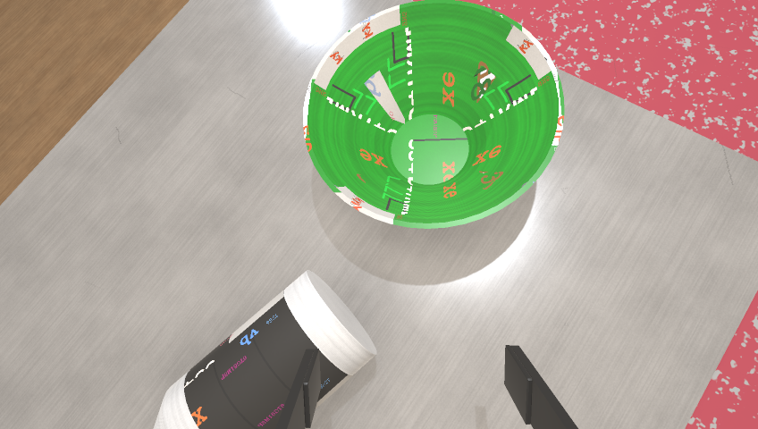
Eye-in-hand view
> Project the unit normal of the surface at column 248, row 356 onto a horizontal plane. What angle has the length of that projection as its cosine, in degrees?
74°
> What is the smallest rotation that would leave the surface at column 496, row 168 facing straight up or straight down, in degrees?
52°
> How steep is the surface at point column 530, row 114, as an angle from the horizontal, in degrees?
54°
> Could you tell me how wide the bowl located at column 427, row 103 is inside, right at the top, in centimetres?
12.8 cm
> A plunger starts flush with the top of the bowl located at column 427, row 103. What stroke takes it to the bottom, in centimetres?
5.2 cm
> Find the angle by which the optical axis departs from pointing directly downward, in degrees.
19°
